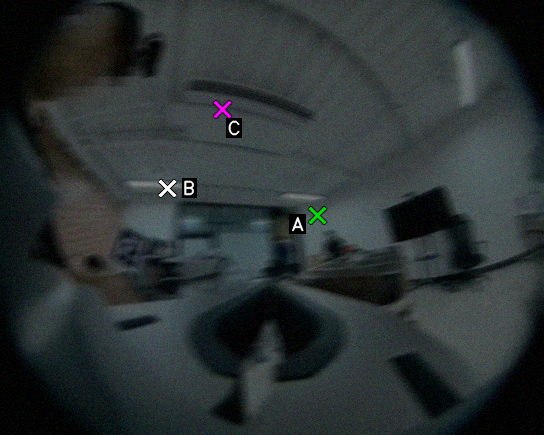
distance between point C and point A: 3.9 metres
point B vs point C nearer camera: point C
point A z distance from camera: 4.2 metres
